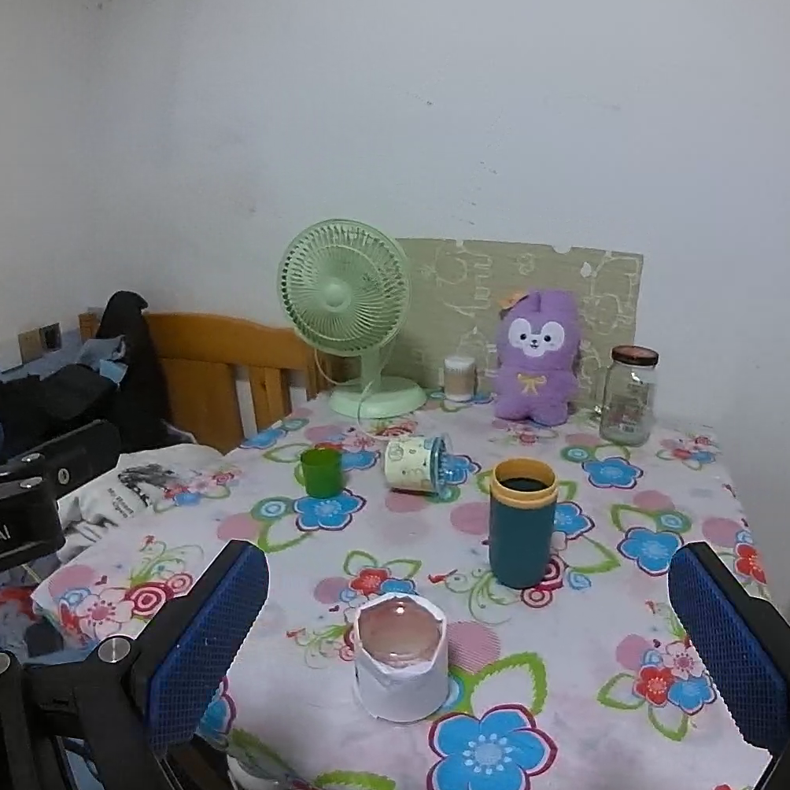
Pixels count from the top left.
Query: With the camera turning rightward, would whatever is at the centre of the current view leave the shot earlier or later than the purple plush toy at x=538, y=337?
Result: earlier
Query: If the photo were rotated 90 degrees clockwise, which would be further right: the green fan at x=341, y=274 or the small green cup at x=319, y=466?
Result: the green fan
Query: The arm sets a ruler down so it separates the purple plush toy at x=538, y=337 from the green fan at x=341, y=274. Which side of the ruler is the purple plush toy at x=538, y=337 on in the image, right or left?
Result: right
